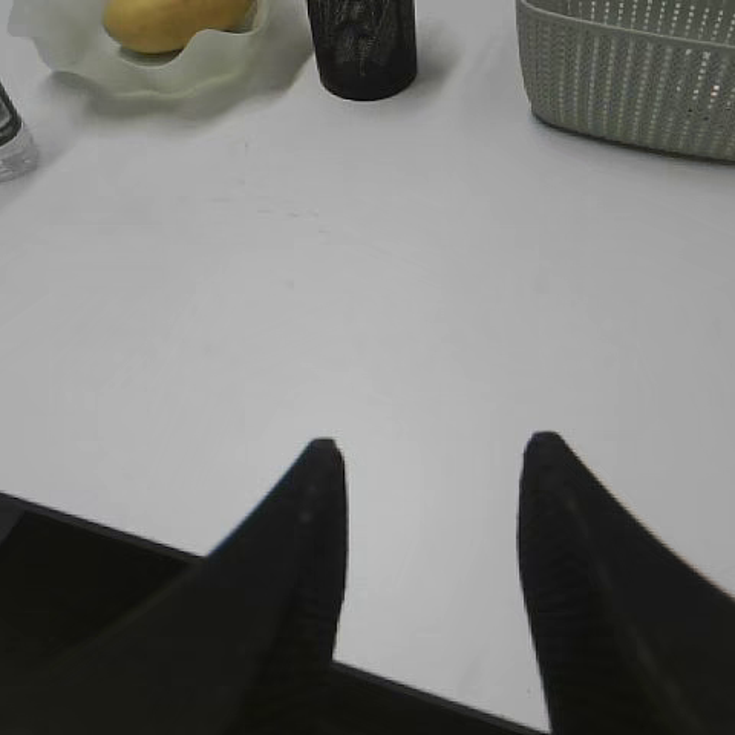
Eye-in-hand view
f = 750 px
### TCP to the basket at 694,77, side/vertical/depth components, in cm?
Right by 16.1 cm, up by 2.8 cm, forward by 37.1 cm.

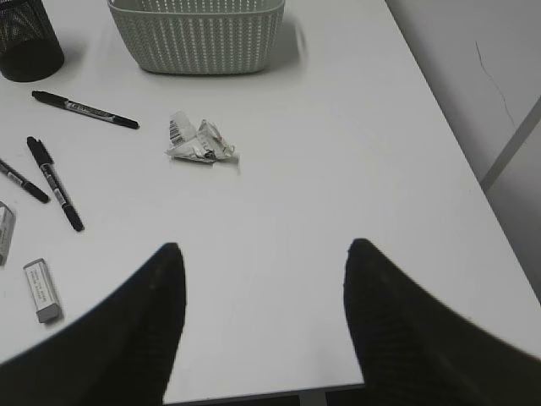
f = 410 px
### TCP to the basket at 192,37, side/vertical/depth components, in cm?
Left by 7.7 cm, up by 3.2 cm, forward by 39.7 cm.

